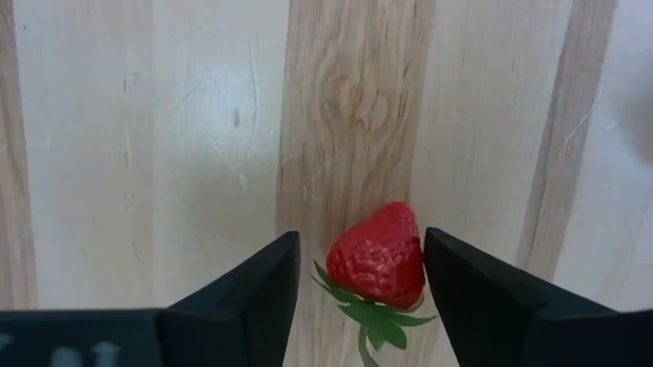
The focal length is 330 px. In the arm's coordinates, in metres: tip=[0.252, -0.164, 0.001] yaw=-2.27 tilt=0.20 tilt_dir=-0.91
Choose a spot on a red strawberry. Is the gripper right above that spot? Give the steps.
Red strawberry: pixel (378, 254)
Going straight down, the gripper lands at: (360, 244)
Gap right in the picture ≈ 0.003 m
Gap up in the picture ≈ 0.003 m
Picture right, in the arm's axes = (cos(yaw), sin(yaw)) = (cos(-2.27), sin(-2.27)) = (-0.644, -0.765)
Picture up, in the arm's axes = (-sin(yaw), cos(yaw)) = (0.765, -0.644)
Move = gap right · picture right + gap up · picture up = 0.003 · (-0.644, -0.765) + 0.003 · (0.765, -0.644) = (0.000, -0.004) m
Target = tip + move = (0.252, -0.164) + (0.000, -0.004) = (0.252, -0.168) m
Length of the move = √(0.000² + (-0.004)²) = 0.004 m
Lined up (within 0.02 m)? 0.004 < 0.02, so yes
